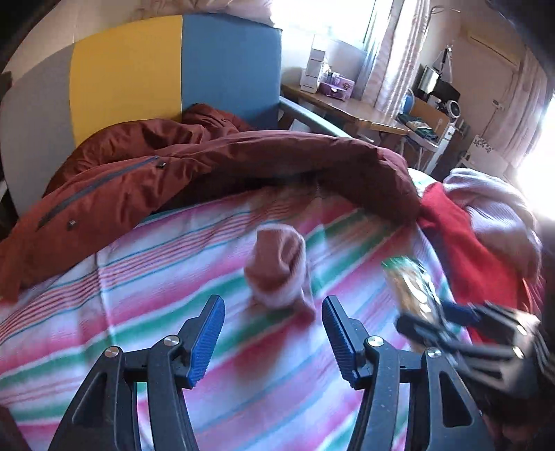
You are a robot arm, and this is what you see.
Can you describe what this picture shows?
A robot gripper's dark fingers reach over a striped bed with a small crumpled item on it, while another robotic arm holds a packet on the right and a desk stands by a window behind.
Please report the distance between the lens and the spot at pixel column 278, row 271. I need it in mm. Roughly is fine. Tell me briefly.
It's roughly 136 mm from the lens.
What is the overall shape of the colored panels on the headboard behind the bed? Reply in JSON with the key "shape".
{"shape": "rectangular"}
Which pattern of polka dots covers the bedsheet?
No polka dots; it's striped.
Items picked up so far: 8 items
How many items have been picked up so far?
8 items
